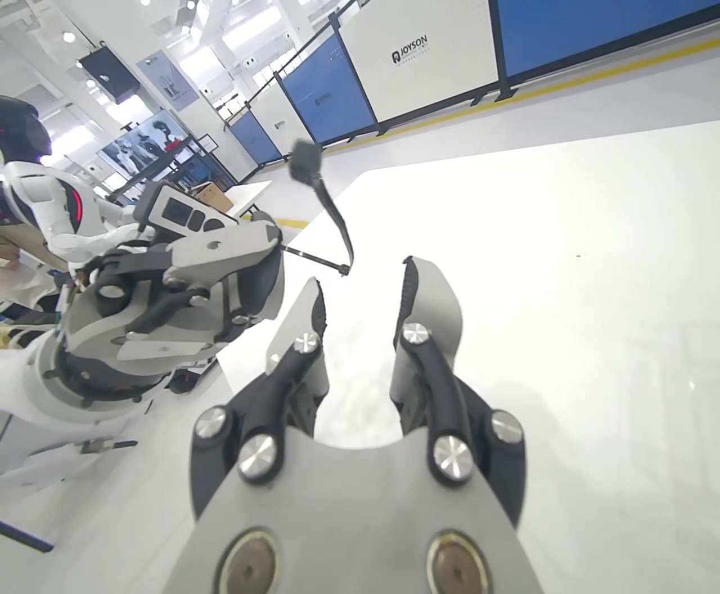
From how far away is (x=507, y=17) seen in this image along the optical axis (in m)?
1.634

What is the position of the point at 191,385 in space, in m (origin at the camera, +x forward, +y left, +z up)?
(1.550, 1.073, -0.625)

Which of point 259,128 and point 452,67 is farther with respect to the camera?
point 259,128

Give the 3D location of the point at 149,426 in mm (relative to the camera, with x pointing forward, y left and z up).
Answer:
(1533, 1325, -871)

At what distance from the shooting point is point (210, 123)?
4.185 meters

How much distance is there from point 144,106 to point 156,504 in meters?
5.348

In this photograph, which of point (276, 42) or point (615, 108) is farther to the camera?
point (276, 42)

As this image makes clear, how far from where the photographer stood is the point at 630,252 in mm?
234

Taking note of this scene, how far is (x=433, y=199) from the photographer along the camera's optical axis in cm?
44.7

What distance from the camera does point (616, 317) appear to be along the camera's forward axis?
0.207m

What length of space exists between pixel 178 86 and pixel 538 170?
5.581 metres

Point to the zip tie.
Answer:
(314, 260)

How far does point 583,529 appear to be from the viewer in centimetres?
14.5

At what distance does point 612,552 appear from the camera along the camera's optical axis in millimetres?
135

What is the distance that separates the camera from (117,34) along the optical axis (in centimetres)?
340.0

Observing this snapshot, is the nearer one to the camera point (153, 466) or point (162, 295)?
point (162, 295)

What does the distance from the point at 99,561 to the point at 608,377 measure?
2.051 m

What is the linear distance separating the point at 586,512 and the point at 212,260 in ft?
0.832
